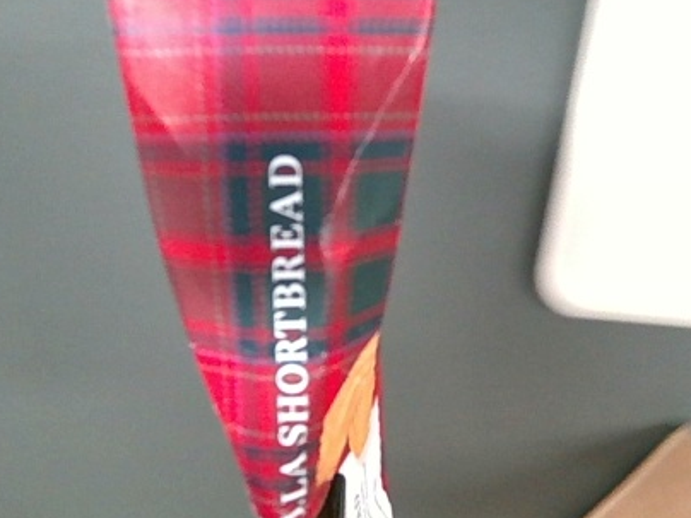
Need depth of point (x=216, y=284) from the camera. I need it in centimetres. 9.5cm
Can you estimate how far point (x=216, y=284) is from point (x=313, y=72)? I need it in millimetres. 32mm
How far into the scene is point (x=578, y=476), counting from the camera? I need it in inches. 20.2in
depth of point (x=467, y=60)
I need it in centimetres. 41.2cm
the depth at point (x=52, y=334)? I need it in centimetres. 49.0cm
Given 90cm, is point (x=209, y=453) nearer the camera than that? yep
